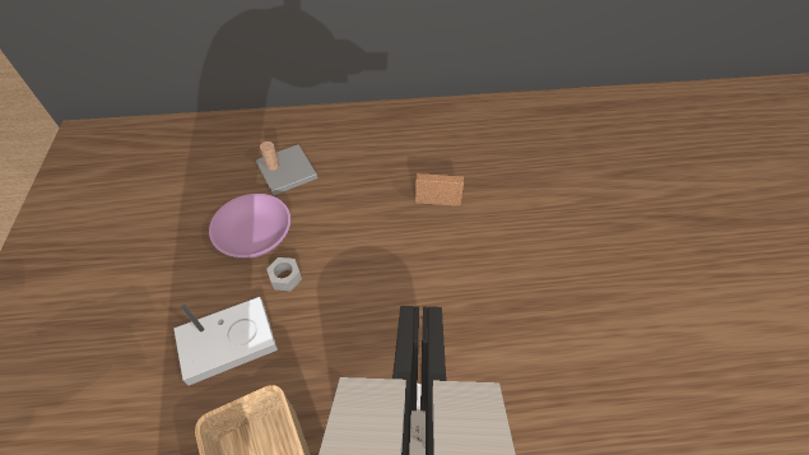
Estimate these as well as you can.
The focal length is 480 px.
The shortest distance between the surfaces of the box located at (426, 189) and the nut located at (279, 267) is 17 centimeters.
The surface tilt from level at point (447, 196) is 90°.
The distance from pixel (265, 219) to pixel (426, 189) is 20 centimeters.
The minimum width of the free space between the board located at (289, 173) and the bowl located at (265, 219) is 2 centimeters.
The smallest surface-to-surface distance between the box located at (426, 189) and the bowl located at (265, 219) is 15 centimeters.
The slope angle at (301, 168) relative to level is 0°.
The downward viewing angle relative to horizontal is 53°.
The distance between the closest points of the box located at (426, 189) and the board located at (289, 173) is 13 centimeters.
